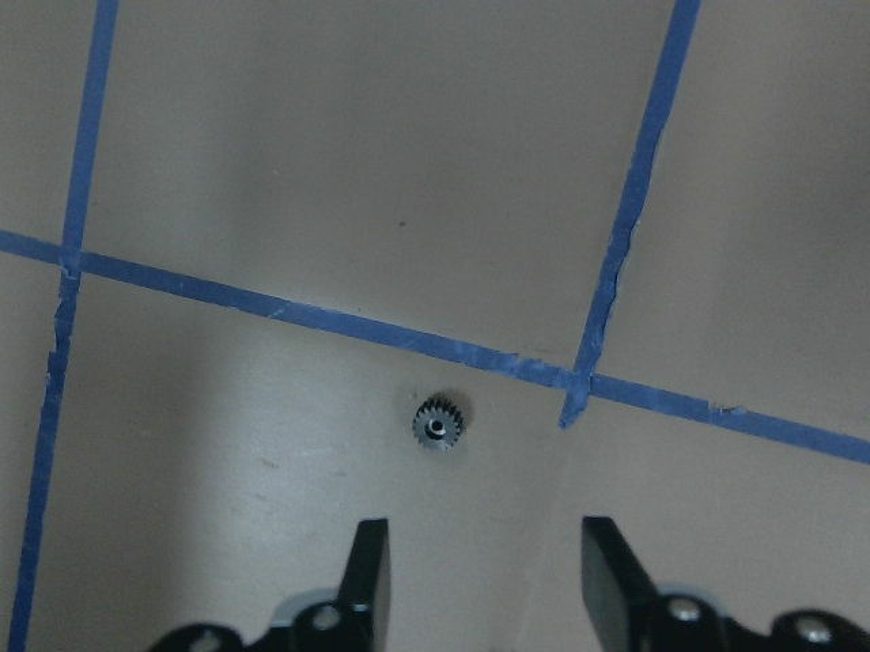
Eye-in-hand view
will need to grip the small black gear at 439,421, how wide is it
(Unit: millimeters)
23 mm

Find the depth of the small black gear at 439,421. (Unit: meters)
0.282 m

